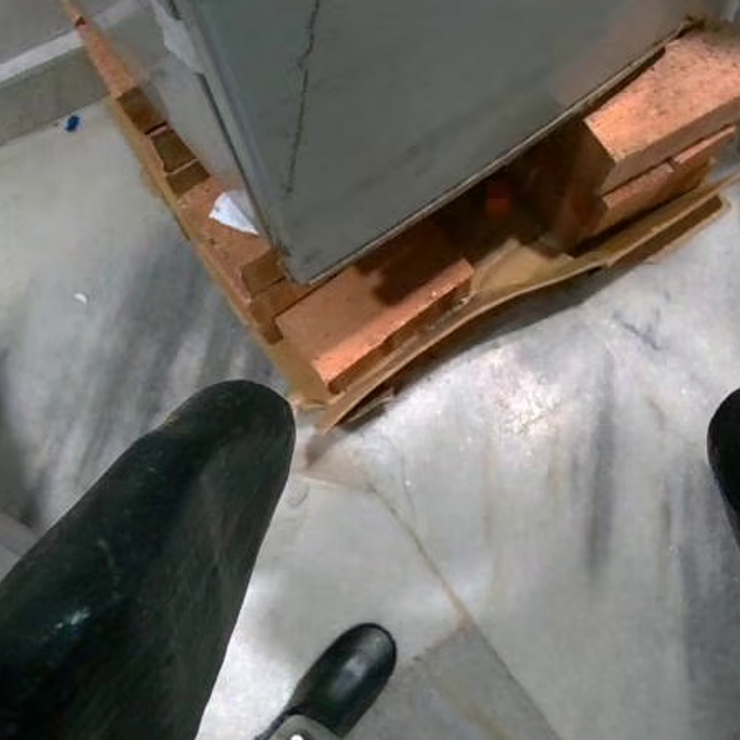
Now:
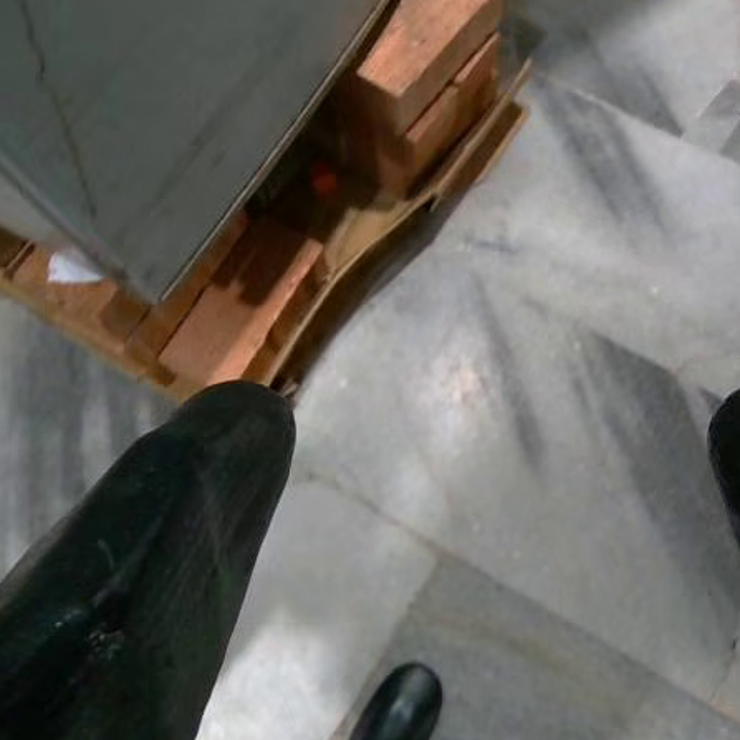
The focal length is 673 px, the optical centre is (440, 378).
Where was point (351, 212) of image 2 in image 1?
[511, 243]
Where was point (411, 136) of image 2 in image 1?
[607, 200]
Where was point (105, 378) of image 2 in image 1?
[217, 311]
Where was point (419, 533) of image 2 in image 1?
[453, 590]
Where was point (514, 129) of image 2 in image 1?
[705, 222]
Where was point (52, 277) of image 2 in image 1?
[213, 214]
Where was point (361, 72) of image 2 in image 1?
[588, 121]
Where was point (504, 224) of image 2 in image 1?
[658, 314]
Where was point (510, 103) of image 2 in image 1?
[715, 196]
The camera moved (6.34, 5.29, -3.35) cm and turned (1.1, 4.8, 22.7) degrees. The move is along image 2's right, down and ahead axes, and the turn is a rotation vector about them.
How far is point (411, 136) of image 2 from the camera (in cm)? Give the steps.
Match in image 1: (607, 200)
Lens distortion: small
With the camera's turn undone = (607, 200) rotated by (-1.1, -4.8, -22.7) degrees = (472, 177)
Parallax in x = 472 − 411 = 61 px
Pixels from centre = 472 − 440 = 32 px
Depth = (focal length × move right − pixels from centre × move ahead) ÷ parallax = (673 × 6.34 − 32 × (-3.35)) ÷ 61 = (4266.82 − (-107.2)) ÷ 61 = 4374.02 ÷ 61 = 71.7 cm
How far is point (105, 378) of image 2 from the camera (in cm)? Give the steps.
Match in image 1: (217, 311)
Lens distortion: small
With the camera's turn undone = (217, 311) rotated by (-1.1, -4.8, -22.7) degrees = (148, 427)
Parallax in y = 427 − 378 = 49 px
Pixels from centre = 427 − 378 = 49 px
Depth = (focal length × move down − pixels from centre × move ahead) ÷ parallax = (673 × 5.29 − 49 × (-3.35)) ÷ 49 = (3560.17 − (-164.15)) ÷ 49 = 3724.32 ÷ 49 = 76.0 cm
